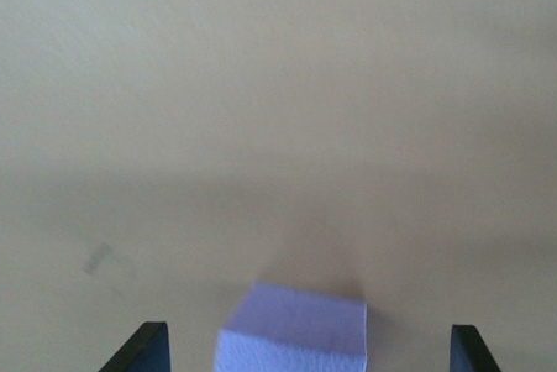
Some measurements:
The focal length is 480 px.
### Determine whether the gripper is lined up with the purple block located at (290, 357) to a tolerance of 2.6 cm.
yep

